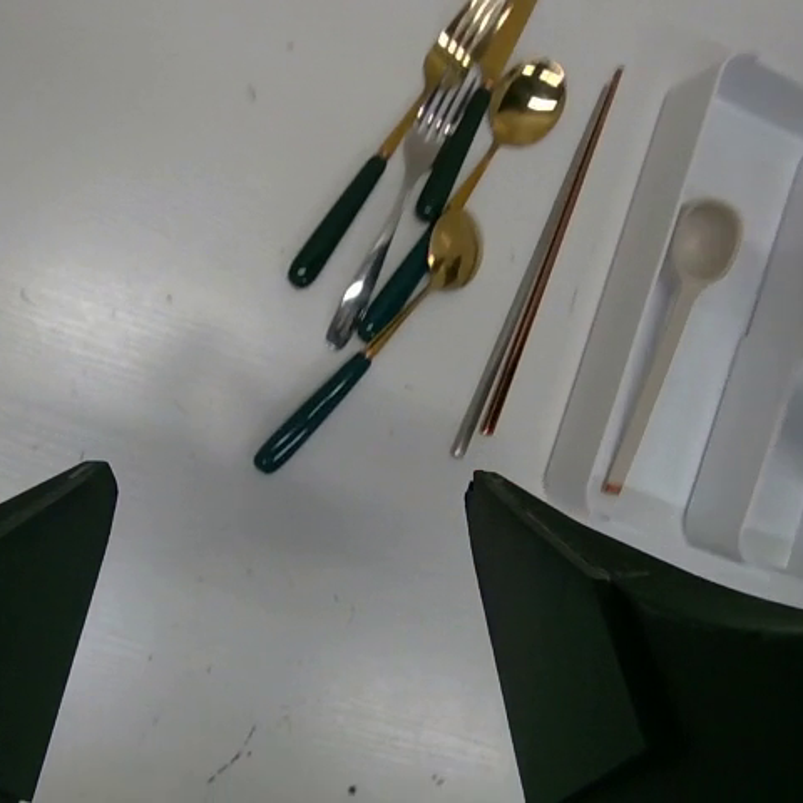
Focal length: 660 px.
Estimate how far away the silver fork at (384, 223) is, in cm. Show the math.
True size ~ 15.7 cm
Opposite edges: (327, 340), (454, 85)
Apparent size = sqrt((454 - 327)**2 + (340 - 85)**2) = 285 px
Distance = focal length * true size / apparent size = 660 * 15.7 / 285 = 36.4 cm
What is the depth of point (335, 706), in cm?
37.0
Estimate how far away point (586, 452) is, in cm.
35.7
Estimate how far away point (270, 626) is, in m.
0.360
